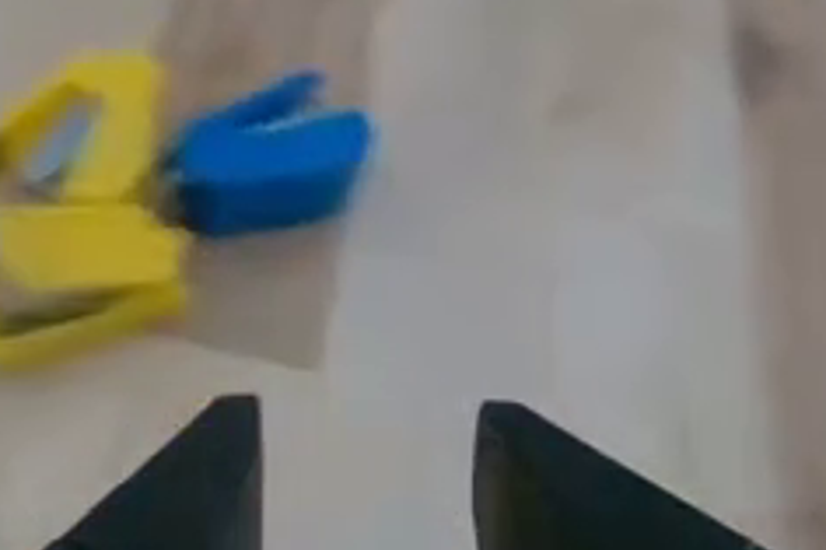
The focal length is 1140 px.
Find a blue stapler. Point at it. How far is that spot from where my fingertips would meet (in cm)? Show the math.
Where the fingertips would meet: pixel (375, 445), depth ≈ 10.9 cm
Blue stapler: pixel (271, 166), depth ≈ 21.0 cm
Forward = object depth - fingertip depth = 21.0 - 10.9 = 10.1 cm
Right of the fingertips ≈ -0.9 cm
Down from the fingertips ≈ -3.4 cm
Straight-line distance = sqrt(forward^2 + right^2 + down^2) = sqrt(10.1^2 + (-0.9)^2 + (-3.4)^2) = 10.7 cm
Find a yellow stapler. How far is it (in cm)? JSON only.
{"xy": [68, 222], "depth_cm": 19.4}
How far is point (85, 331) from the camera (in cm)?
19.5
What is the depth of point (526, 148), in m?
0.25
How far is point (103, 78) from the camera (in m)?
0.21
